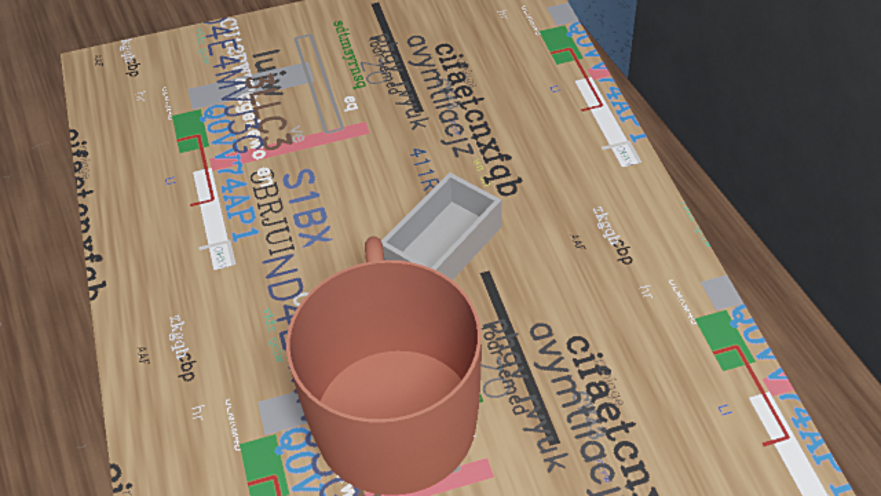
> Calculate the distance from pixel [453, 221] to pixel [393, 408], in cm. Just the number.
14.1
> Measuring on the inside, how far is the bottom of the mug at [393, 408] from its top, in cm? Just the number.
7.8
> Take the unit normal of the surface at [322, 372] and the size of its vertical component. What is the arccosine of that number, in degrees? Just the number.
86
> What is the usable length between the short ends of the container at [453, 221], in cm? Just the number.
6.4
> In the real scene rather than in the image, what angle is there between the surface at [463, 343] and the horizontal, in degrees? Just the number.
88
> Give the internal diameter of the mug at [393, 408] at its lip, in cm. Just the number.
9.4
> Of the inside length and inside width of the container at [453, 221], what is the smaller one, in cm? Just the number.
3.4
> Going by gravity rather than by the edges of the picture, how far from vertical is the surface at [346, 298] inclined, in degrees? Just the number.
1
